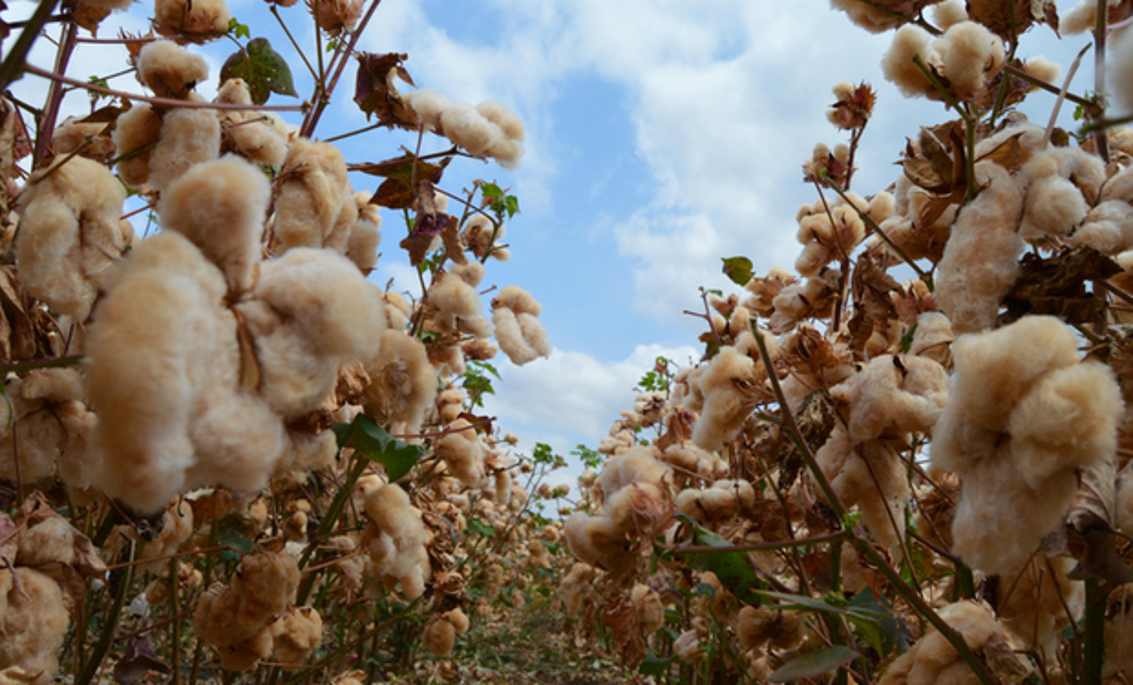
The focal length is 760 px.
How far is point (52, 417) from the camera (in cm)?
41.7
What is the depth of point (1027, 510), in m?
0.257
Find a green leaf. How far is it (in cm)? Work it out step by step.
Location: (726, 563)
Opposite edges: (678, 514), (759, 603)
Apparent size = √((759 - 678)² + (603 - 514)²) = 120 px
Real size ≈ 6.5 cm
Distance = focal length × real size / apparent size = 760 × 6.5 / 120 = 41.2 cm
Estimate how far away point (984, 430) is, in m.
0.270
